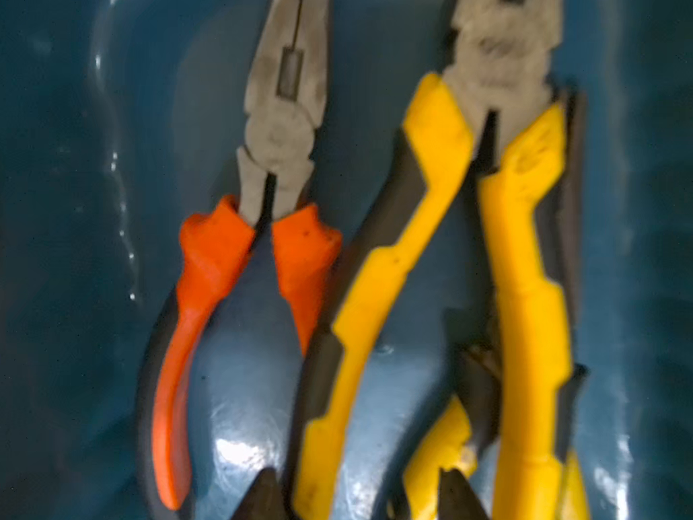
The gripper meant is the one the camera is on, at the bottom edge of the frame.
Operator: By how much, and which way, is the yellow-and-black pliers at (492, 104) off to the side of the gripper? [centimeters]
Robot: right 2.8
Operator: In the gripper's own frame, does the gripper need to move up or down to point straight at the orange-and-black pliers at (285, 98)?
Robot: up
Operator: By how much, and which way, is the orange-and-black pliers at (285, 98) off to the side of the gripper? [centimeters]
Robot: left 1.6
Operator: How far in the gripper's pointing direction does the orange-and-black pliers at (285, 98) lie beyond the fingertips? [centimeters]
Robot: 4.3
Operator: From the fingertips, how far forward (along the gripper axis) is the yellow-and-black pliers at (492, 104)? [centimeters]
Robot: 3.1
